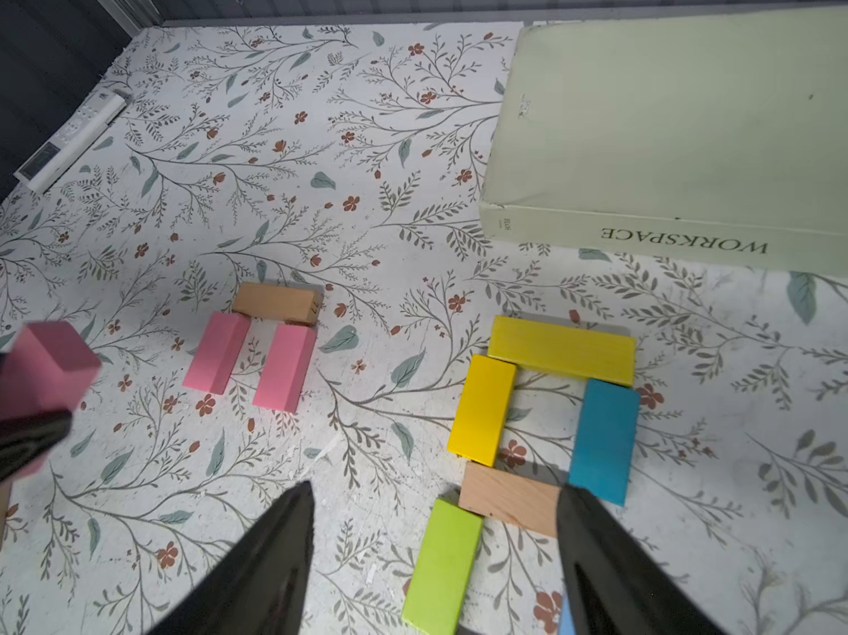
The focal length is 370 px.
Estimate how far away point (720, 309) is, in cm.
24.2
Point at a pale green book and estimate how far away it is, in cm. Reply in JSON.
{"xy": [732, 129], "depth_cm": 24.4}
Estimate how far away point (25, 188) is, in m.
0.493
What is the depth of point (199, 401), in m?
0.307
